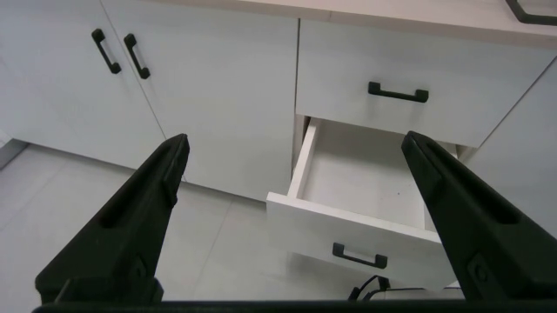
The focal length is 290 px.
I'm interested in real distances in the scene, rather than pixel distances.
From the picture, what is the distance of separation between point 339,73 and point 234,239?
68.7 cm

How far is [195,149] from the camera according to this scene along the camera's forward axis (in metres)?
0.837

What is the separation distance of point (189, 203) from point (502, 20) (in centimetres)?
100.0

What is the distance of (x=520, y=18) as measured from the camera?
1.309 ft

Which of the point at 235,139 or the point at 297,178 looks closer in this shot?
the point at 297,178

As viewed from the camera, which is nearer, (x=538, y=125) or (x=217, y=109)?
(x=538, y=125)

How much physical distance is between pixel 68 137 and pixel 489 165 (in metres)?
1.255

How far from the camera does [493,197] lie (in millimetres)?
85

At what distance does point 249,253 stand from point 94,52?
71.9cm

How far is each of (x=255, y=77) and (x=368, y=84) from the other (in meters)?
0.222

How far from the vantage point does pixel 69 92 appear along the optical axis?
0.795 m

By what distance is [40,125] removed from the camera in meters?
0.987

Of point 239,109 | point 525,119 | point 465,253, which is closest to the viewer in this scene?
point 465,253

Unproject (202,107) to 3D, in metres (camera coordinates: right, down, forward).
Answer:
(-0.186, -0.130, 0.690)

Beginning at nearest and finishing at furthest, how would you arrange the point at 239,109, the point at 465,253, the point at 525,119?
the point at 465,253 → the point at 525,119 → the point at 239,109

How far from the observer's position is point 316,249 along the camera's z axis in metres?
0.579

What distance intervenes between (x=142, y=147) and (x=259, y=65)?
0.553m

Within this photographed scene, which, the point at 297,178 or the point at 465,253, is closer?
the point at 465,253

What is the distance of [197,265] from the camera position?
93.8 centimetres

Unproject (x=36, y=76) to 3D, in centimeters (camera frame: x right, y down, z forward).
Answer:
(-67.3, -23.2, 78.2)

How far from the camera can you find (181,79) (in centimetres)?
64.1

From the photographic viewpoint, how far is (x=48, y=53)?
698 mm

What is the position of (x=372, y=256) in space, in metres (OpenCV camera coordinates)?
(0.175, 0.180, 0.534)
